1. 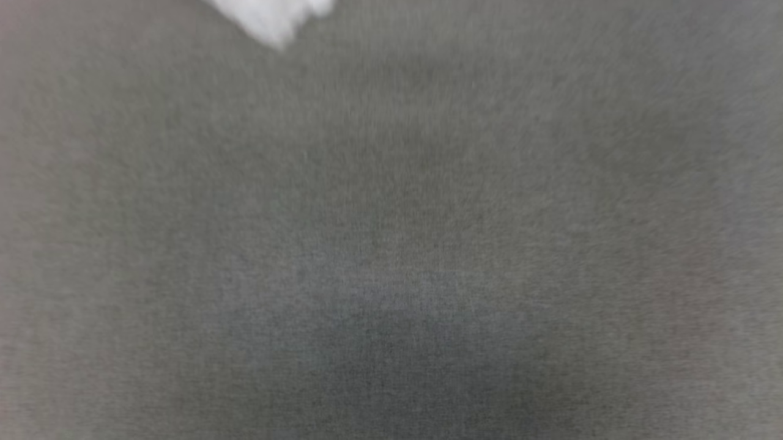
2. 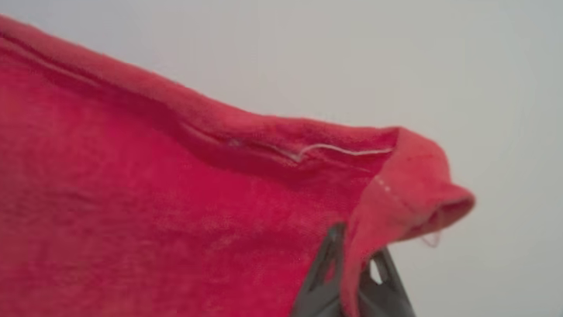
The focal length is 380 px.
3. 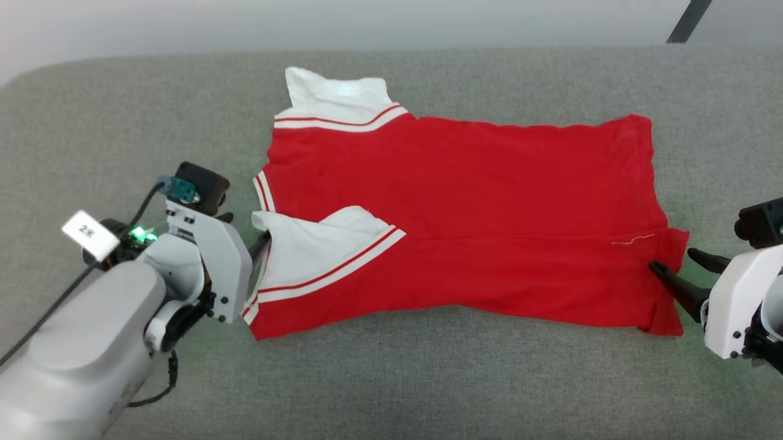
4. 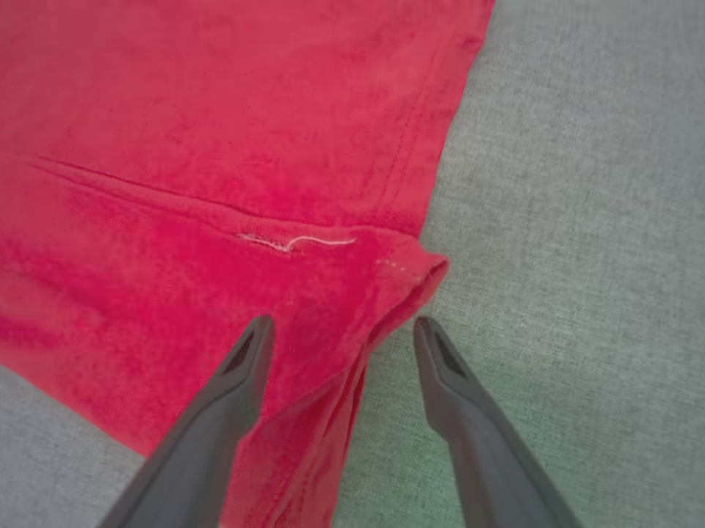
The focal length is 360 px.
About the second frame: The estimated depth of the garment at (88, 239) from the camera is 210 millimeters.
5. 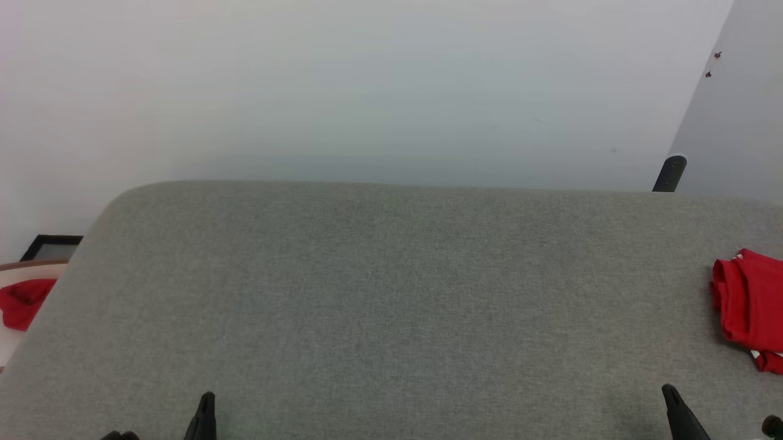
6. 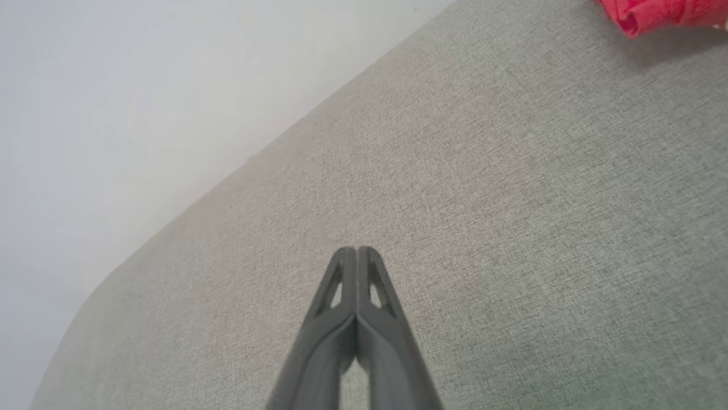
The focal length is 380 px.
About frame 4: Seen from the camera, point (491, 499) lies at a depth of 61 millimeters.
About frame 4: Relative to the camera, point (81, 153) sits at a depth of 153 millimeters.
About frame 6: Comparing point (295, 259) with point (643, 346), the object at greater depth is point (295, 259).
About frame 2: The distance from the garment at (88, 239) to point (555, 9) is 313 millimeters.
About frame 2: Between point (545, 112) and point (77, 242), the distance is 293 millimeters.
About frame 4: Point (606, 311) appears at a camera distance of 133 millimeters.
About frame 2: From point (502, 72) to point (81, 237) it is 268 millimeters.
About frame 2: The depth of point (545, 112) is 239 millimeters.
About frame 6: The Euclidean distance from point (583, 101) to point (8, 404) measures 1200 millimeters.
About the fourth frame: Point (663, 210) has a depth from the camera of 144 millimeters.
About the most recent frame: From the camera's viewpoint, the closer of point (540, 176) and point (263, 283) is point (540, 176).
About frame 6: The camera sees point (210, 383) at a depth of 266 millimeters.
